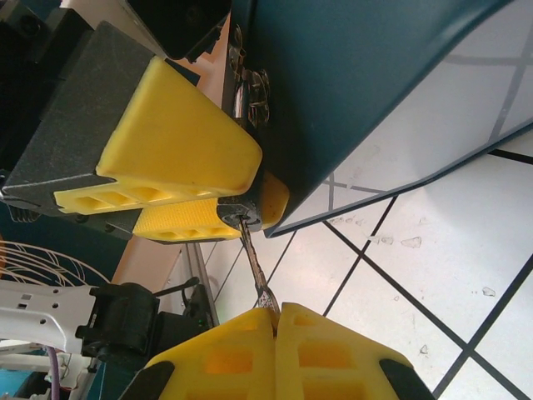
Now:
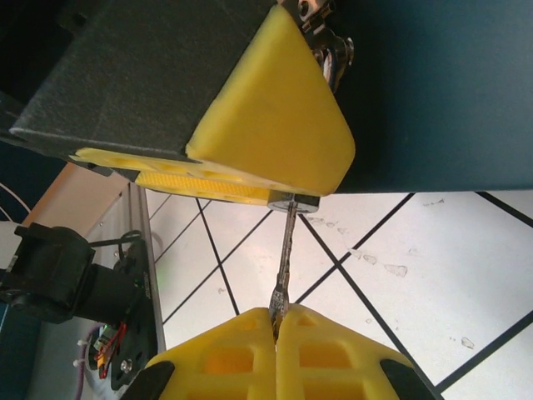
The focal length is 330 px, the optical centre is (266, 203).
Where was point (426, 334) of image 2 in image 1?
[450, 295]
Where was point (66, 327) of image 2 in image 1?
hidden
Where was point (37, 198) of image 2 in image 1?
[113, 270]
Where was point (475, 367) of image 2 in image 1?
[500, 312]
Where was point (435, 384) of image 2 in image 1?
[466, 341]
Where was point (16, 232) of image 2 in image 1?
[90, 293]
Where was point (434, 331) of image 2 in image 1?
[456, 289]
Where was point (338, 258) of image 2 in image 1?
[360, 248]
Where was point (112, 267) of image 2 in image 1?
[180, 314]
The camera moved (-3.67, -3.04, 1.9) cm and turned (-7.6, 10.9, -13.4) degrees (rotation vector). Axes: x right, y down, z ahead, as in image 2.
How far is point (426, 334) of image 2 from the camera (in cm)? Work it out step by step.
Match in image 1: (450, 295)
Lens distortion: small
With the camera's turn undone = (450, 295) rotated by (7.6, -10.9, 13.4) degrees = (353, 273)
Disparity in x = 353 - 426 = -73 px
Pixels from centre = 353 - 266 = 87 px
Depth = (focal length * move right - pixels from centre * move ahead) / disparity = (330 * (-3.67) - 87 * 1.9) / (-73) = (-1211.1 - 165.3) / (-73) = -1376.4 / (-73) = 18.9 cm
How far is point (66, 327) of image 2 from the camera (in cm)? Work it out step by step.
Match in image 1: hidden, so can't triangulate
Depth by eye ≈ 53.0 cm
